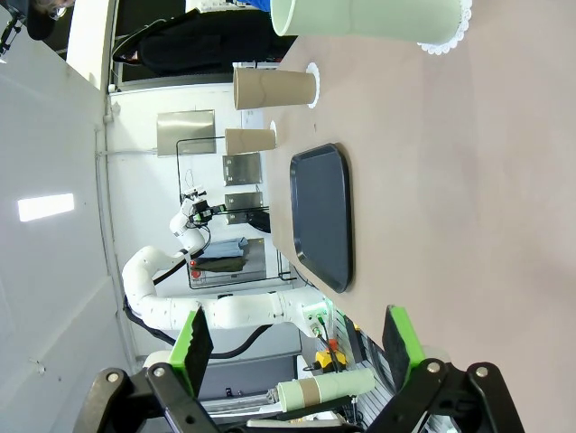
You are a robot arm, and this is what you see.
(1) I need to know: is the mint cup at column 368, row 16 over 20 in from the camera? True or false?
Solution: False.
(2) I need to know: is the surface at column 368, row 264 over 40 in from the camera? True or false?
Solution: False.
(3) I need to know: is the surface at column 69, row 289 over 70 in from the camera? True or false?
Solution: True.
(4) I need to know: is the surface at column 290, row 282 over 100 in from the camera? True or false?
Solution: True.
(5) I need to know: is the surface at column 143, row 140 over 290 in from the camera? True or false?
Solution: False.
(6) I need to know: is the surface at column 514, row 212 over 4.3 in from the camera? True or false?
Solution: True.
